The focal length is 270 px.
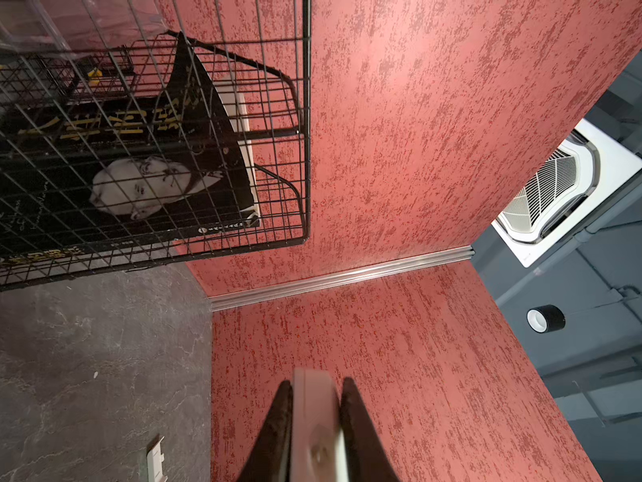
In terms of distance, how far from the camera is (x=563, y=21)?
16.99 inches

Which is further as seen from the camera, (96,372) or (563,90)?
(563,90)

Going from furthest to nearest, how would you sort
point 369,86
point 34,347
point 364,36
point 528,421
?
1. point 528,421
2. point 369,86
3. point 364,36
4. point 34,347

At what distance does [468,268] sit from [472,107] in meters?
0.643

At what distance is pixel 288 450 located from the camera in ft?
0.210

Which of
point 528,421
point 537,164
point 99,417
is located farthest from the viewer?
point 528,421

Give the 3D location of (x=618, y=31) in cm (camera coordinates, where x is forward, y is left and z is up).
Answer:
(46.6, -50.4, 33.2)

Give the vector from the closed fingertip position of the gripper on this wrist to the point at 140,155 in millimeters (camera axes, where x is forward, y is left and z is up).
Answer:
(126, 147, 116)

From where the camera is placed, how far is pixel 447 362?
825mm

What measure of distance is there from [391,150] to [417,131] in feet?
0.185

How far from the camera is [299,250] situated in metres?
0.770

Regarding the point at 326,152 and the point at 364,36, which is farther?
the point at 326,152

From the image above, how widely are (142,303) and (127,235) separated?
0.283 meters

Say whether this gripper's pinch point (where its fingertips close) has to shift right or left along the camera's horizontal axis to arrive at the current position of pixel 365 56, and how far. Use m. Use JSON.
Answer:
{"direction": "right", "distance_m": 0.069}

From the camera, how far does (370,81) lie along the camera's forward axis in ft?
1.432

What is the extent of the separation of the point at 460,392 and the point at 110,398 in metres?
0.828

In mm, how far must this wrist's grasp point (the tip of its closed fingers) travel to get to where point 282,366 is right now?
770

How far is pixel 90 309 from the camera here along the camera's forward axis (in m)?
0.313

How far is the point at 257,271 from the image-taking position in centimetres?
81.0

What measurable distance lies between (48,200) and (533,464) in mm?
1056

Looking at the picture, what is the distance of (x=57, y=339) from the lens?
0.859 feet

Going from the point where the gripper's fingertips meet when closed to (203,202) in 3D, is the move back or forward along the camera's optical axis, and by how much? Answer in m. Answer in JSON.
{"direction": "forward", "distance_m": 0.119}

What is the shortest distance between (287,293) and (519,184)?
0.745 meters

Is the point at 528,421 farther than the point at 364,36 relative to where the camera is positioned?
Yes

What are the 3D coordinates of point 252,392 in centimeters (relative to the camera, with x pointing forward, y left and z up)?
(75.7, 19.1, -39.6)

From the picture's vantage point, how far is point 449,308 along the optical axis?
92.0 cm

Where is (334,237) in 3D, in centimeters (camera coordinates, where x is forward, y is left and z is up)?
(76.2, -3.7, 0.8)
